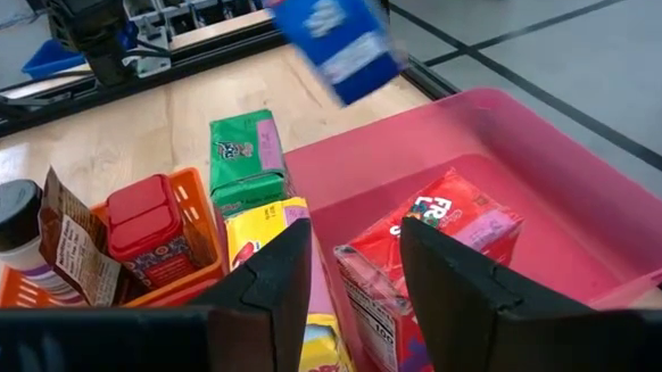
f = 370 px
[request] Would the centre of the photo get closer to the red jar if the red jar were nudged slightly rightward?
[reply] Yes
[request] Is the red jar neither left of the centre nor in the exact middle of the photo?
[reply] No
